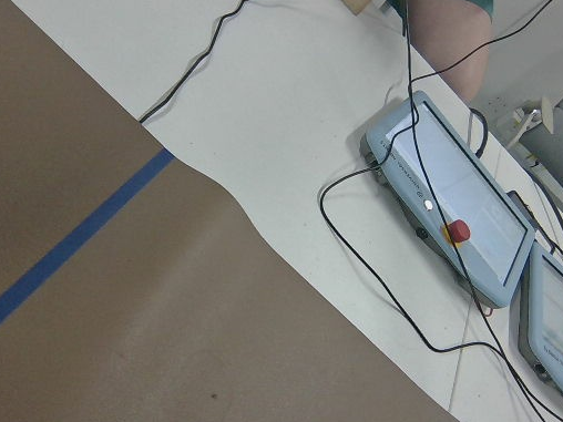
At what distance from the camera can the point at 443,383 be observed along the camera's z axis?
595 millimetres

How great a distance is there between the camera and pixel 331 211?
0.615 m

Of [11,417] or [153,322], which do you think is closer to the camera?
[11,417]

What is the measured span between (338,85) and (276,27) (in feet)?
0.395

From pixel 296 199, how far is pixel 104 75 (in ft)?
0.785

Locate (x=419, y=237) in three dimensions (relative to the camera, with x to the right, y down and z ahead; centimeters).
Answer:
(18.6, 3.6, 69.6)

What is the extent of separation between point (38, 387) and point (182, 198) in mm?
148

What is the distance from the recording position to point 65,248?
11.42 inches

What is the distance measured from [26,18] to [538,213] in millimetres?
898

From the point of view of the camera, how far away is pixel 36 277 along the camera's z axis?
10.75 inches

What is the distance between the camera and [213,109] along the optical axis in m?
0.574

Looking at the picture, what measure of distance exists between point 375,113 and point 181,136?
354mm

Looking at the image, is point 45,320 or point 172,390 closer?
point 45,320

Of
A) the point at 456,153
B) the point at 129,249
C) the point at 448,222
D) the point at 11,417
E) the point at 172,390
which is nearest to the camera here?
the point at 11,417

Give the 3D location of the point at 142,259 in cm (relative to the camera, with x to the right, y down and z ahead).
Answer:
(-8.5, 3.0, 31.5)

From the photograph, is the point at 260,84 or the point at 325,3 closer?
the point at 260,84

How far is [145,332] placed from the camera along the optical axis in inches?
11.65

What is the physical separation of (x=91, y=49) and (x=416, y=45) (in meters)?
0.789

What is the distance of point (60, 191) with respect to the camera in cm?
30.4

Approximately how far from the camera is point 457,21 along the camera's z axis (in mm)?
1082

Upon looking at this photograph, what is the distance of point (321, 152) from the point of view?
2.147 feet

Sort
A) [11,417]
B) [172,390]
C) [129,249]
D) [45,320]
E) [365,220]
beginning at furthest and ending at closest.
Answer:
[365,220] > [129,249] > [172,390] > [45,320] > [11,417]

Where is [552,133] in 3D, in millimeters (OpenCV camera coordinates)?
(929, -266, 1777)
